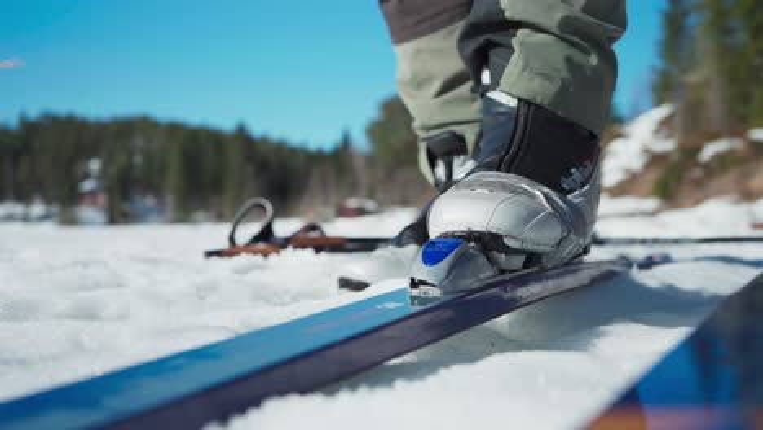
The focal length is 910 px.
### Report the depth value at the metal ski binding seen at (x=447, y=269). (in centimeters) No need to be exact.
77 centimeters

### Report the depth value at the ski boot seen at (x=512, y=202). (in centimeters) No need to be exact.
84 centimeters

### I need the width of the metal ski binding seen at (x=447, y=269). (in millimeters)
49 millimeters

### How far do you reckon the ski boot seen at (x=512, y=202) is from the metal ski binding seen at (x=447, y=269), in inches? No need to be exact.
4 inches

